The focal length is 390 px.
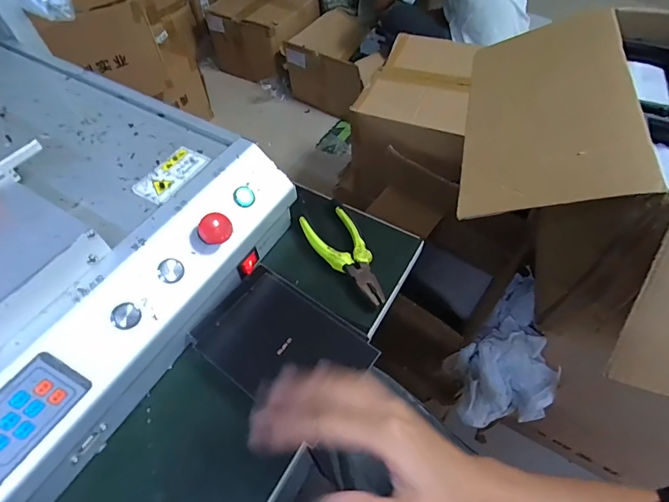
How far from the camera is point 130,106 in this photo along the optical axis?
44.4cm

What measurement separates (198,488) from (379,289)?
0.806ft

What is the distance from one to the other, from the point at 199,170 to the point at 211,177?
0.050ft

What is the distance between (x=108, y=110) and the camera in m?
0.439

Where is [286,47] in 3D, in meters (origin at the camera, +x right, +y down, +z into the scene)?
(-0.203, -0.878, 1.676)

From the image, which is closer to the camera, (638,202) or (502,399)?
(638,202)

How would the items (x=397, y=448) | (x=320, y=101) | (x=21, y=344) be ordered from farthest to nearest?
(x=320, y=101) → (x=21, y=344) → (x=397, y=448)

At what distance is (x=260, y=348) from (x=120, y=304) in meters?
0.127

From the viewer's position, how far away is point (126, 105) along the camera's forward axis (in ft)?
1.458

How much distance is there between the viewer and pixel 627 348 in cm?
37.5

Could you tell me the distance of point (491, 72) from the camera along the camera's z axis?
55.8cm

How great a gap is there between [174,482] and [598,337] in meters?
0.534

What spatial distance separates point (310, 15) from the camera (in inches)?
73.26

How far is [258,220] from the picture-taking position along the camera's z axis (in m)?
0.390

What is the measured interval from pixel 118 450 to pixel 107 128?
1.045 ft

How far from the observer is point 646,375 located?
1.225ft

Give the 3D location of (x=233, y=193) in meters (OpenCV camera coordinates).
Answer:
(-0.097, -0.056, 0.378)

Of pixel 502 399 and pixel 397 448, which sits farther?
pixel 502 399

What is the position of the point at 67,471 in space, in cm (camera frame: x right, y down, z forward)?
(-21.8, 18.1, 32.4)

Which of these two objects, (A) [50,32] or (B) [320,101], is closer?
(A) [50,32]

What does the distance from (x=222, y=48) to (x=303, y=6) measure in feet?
1.452

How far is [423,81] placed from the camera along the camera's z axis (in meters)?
0.978

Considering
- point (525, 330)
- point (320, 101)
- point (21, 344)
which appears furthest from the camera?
point (320, 101)
